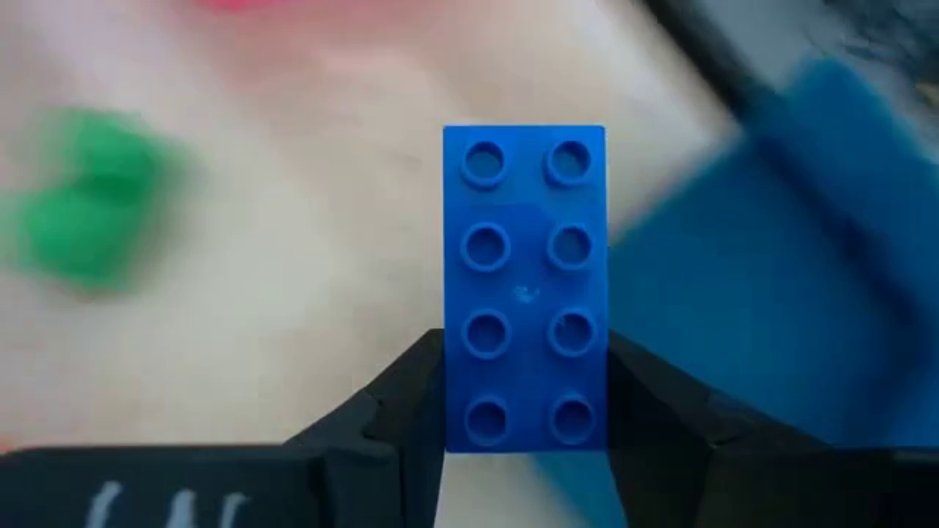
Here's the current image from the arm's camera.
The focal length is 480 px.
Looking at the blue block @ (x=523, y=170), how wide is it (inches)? Around 1.2 inches.
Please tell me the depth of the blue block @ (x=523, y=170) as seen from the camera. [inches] Around 3.6 inches.
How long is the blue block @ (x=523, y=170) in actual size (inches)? Around 2.4 inches.
